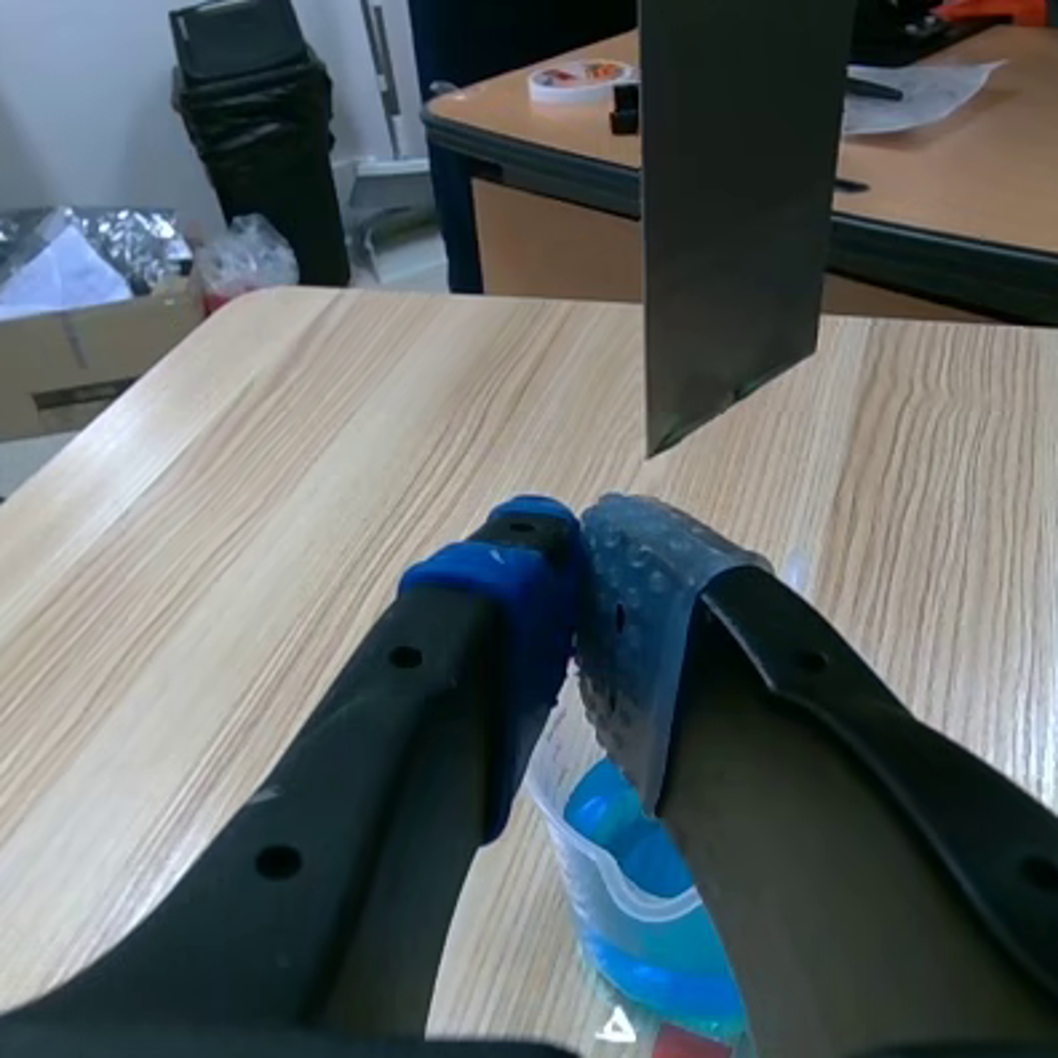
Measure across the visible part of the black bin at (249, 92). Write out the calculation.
Physical size ≈ 27.7 cm
Opposite edges: (195, 149), (331, 135)
Size in pixels = √((331 − 195)² + (149 − 135)²) = 137 px
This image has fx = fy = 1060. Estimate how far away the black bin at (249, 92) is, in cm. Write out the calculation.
Distance from the camera = focal length × physical size / size in pixels = 1060 × 27.7 / 137 = 214.3 cm
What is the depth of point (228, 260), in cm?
211.3
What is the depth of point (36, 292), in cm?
198.1
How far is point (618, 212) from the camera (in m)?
0.765
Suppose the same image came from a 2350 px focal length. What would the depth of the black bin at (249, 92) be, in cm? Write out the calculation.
Distance from the camera = focal length × physical size / size in pixels = 2350 × 27.7 / 137 = 475.1 cm
